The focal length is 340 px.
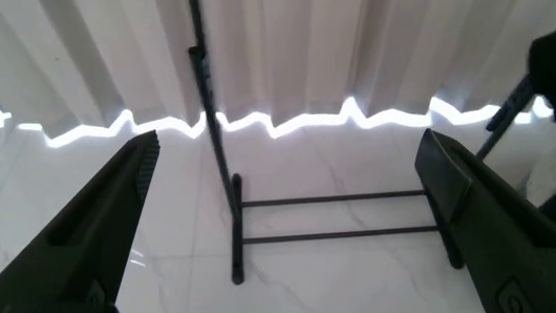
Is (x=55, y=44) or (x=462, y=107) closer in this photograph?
(x=55, y=44)

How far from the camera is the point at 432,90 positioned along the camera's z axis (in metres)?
1.300

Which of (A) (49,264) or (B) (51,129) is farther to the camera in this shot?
(B) (51,129)

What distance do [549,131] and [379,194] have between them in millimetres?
792

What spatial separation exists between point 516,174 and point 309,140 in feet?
2.531

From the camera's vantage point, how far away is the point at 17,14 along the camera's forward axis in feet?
3.010

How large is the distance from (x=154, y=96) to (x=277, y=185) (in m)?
0.579

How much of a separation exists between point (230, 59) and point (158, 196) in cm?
53.6

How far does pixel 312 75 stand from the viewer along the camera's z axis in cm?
118.2

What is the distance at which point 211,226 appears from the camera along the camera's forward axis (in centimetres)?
112.7

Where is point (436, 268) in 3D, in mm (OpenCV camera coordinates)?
(493, 348, 1081)

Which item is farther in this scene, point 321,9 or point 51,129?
point 51,129

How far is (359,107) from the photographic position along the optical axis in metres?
1.360

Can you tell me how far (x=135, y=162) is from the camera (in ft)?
0.547

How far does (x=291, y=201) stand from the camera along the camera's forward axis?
118.8 centimetres

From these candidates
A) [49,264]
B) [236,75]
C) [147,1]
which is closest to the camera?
[49,264]

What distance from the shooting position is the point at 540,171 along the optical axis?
869 millimetres

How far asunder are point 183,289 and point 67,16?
0.889 meters

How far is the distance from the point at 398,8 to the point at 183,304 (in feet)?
3.555

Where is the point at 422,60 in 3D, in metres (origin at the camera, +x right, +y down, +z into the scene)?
(0.494, -0.329, 1.181)

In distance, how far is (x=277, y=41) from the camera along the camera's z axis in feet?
3.519

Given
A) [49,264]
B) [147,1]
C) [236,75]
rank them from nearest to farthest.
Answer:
[49,264] < [147,1] < [236,75]

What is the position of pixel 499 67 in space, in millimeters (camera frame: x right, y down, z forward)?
(804, -322, 1257)
